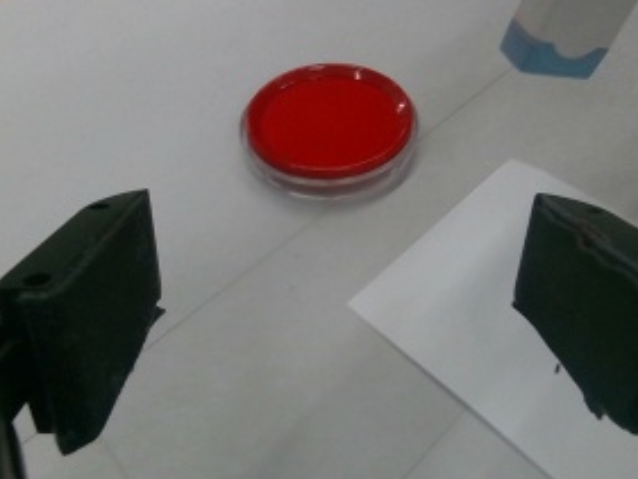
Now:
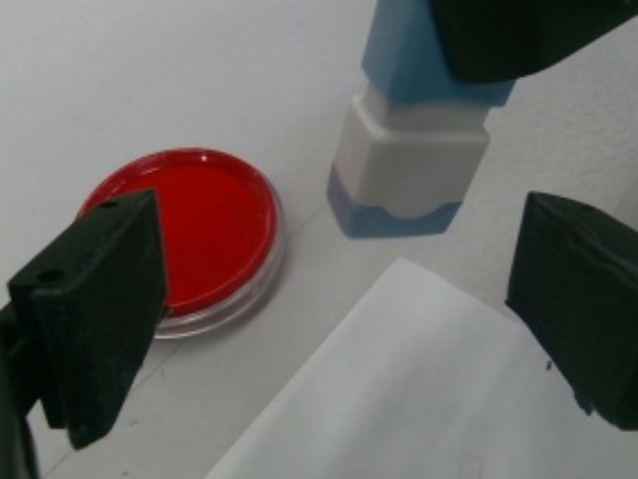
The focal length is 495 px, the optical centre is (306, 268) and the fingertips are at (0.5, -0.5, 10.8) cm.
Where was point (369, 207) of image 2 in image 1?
[542, 42]
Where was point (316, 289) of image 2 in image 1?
[441, 177]
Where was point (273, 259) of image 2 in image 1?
[406, 151]
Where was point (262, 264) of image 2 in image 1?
[401, 150]
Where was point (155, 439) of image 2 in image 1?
[315, 267]
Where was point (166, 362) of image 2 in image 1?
[321, 215]
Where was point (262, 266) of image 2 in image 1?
[401, 152]
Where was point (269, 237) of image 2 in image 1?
[404, 134]
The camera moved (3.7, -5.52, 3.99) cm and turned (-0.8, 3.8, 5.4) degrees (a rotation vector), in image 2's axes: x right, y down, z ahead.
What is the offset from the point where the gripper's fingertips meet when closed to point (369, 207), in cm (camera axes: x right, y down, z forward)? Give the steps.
Match in image 1: (542, 42)
Lens distortion: small
Corrected for the turn = (542, 42) rotated by (0.8, -3.8, -5.4) degrees = (482, 21)
Disparity in y = 21 - 207 = -186 px
Pixels from centre = 21 - 268 = -247 px
Depth = (focal length · move down - pixels from centre · move ahead) / disparity = (495 · (-5.52) - (-247) · 3.99) / (-186) = (-2732.4 - (-985.53)) / (-186) = -1746.87 / (-186) = 9.4 cm
Right of the camera = (x - centre x) · depth / focal length = (369 - 306) · 9.4 / 495 = 1.2 cm
Down from the camera = (y - centre y) · depth / focal length = (207 - 268) · 9.4 / 495 = -1.2 cm
Offset = (right, down, depth) - fingertips = (1.2, -1.2, 9.4) - (0.5, -0.5, 10.8) = (0.7, -0.7, -1.4) cm
Between the fingers? maybe
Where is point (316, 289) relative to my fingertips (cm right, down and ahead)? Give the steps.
Match in image 1: (441, 177)
Lens distortion: small
Corrected for the turn = (441, 177) rotated by (0.8, -3.8, -5.4) degrees = (397, 161)
Disparity in y = 161 - 289 = -128 px
Pixels from centre = 161 - 268 = -107 px
Depth = (focal length · move down - pixels from centre · move ahead) / disparity = (495 · (-5.52) - (-107) · 3.99) / (-128) = (-2732.4 - (-426.93)) / (-128) = -2305.47 / (-128) = 18.0 cm
Right of the camera = (x - centre x) · depth / focal length = (316 - 306) · 18.0 / 495 = 0.4 cm
Down from the camera = (y - centre y) · depth / focal length = (289 - 268) · 18.0 / 495 = 0.8 cm
Offset = (right, down, depth) - fingertips = (0.4, 0.8, 18.0) - (0.5, -0.5, 10.8) = (-0.1, 1.3, 7.2) cm
Between the fingers? no
